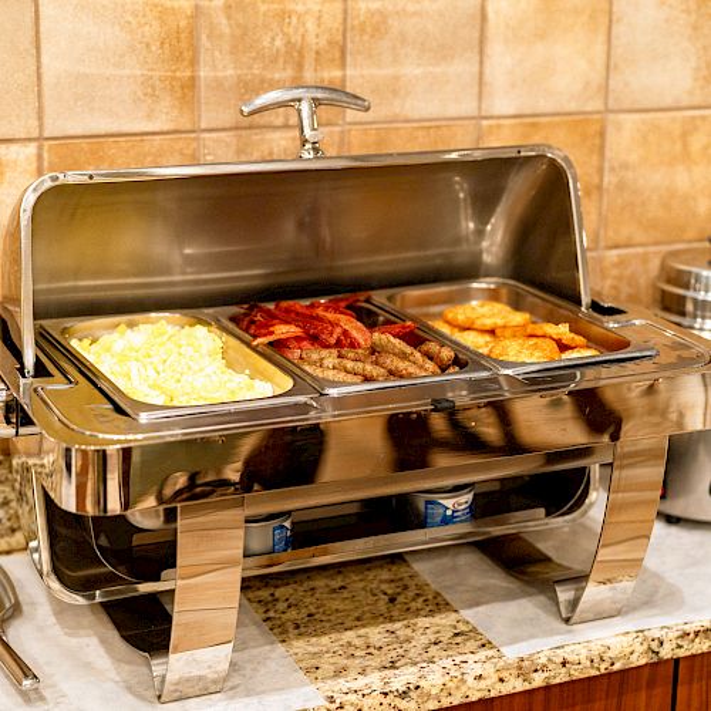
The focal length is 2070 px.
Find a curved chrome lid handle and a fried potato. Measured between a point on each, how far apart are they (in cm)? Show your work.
Curved chrome lid handle: pixel (306, 110), depth ≈ 209.0 cm
Fried potato: pixel (484, 316), depth ≈ 221.2 cm
Offset across the image ≈ 27.8 cm
Depth offset = 221.2 − 209.0 = 12.2 cm
Straight-line distance = √(offset across the image² + depth offset²) = √(27.8² + 12.2²) = 30.4 cm
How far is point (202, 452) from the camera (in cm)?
183.2
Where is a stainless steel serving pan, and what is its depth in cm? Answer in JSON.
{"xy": [521, 302], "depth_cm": 228.5}
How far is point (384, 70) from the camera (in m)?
2.317
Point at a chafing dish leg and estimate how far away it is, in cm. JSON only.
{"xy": [204, 599], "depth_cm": 189.9}
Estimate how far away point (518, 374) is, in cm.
200.8
